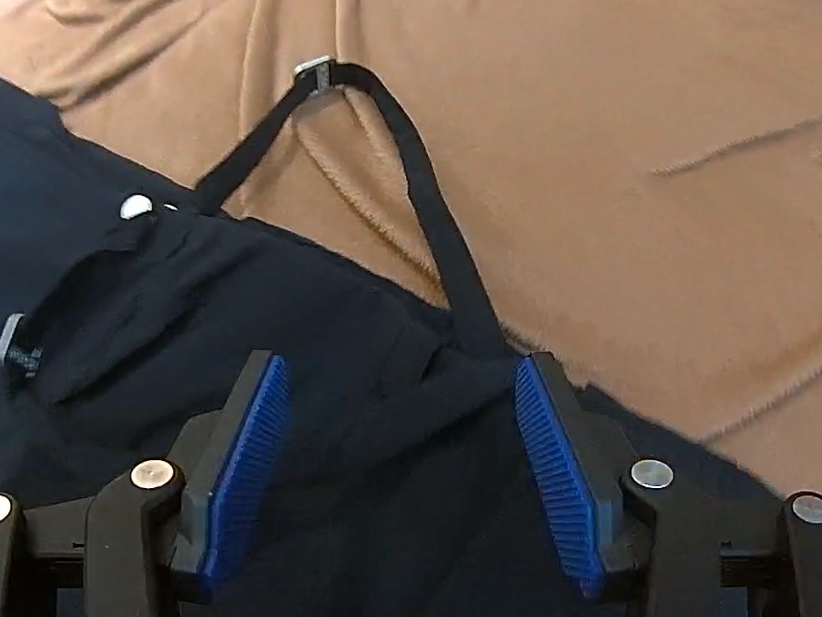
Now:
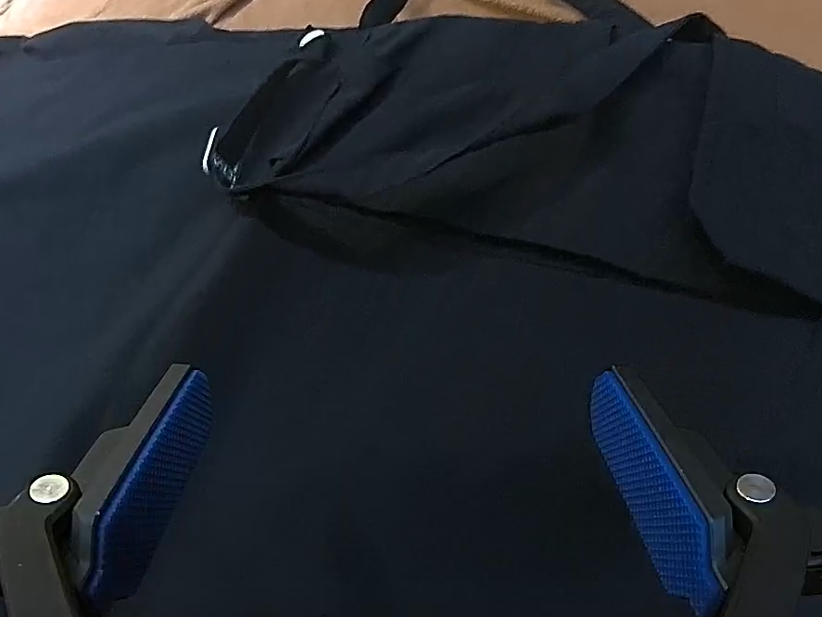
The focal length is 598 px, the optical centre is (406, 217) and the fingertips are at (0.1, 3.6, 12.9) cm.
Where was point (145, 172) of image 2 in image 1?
out of view
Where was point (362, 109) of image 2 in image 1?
[150, 351]
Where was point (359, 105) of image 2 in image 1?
[146, 346]
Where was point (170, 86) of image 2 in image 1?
[6, 196]
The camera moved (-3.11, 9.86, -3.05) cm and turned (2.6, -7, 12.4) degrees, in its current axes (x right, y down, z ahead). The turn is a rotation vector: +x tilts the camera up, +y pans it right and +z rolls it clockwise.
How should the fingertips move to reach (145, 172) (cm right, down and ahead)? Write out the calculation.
Same point in image 1: out of view, so can't triangulate
Estimated depth ≈ 23.6 cm
Right of the camera ≈ -11.1 cm
Down from the camera ≈ -1.9 cm
Offset = (right, down, depth) - fingertips = (-11.1, -1.9, 23.6) - (0.1, 3.6, 12.9) = (-11.2, -5.5, 10.7) cm
Would the fingertips close on that exact spot? no
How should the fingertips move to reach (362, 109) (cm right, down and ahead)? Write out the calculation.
Same point in image 1: (150, 351)
Lens distortion: large, but it mostly cancels out here
Without the rotation = (150, 351) rotated by (-2.6, 7, -12.4) degrees = (265, 417)
Parallax in y = 417 - 109 = 308 px
Pixels from centre = 417 - 217 = 200 px
Depth = (focal length × move down - pixels from centre × move ahead) / parallax = (598 × 9.86 - 200 × (-3.05)) / 308 = (5896.28 - (-610)) / 308 = 6506.28 / 308 = 21.1 cm
Right of the camera = (x - centre x) × depth / focal length = (362 - 406) × 21.1 / 598 = -1.6 cm
Down from the camera = (y - centre y) × depth / focal length = (109 - 217) × 21.1 / 598 = -3.8 cm
Offset = (right, down, depth) - fingertips = (-1.6, -3.8, 21.1) - (0.1, 3.6, 12.9) = (-1.7, -7.4, 8.2) cm
Would the fingertips close on that exact spot? no
